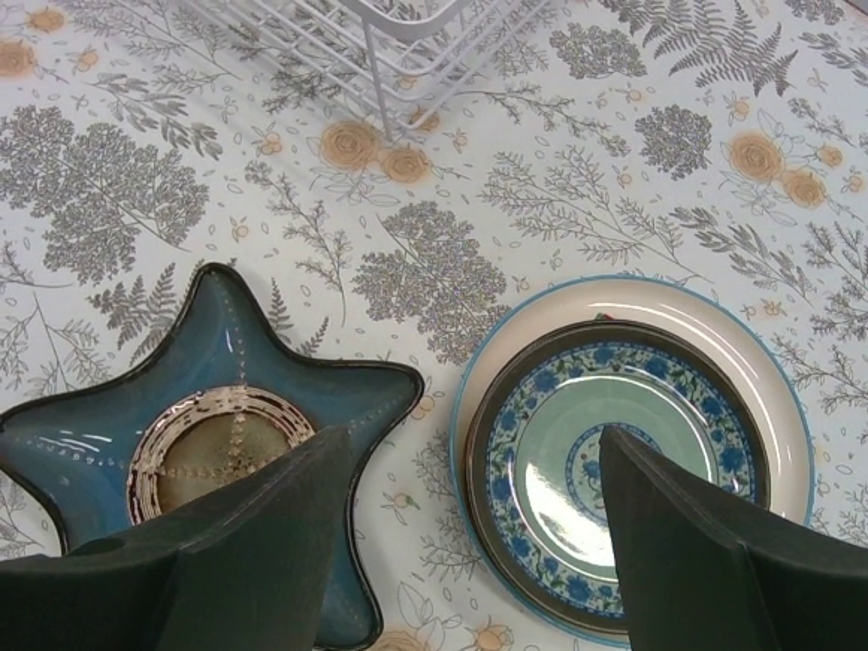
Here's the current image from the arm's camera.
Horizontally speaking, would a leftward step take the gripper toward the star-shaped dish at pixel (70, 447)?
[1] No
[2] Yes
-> 2
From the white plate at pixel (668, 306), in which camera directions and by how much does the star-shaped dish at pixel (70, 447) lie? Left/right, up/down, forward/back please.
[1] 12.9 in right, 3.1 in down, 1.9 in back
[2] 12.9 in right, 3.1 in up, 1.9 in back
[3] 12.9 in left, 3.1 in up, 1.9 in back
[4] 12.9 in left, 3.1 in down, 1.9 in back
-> 4
